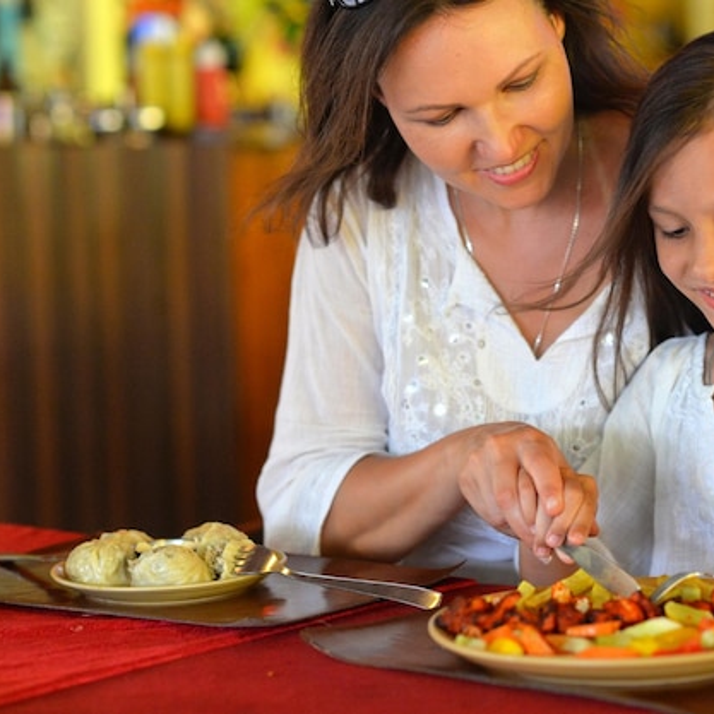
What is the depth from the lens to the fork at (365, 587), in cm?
192.7
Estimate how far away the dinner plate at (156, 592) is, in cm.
189.0
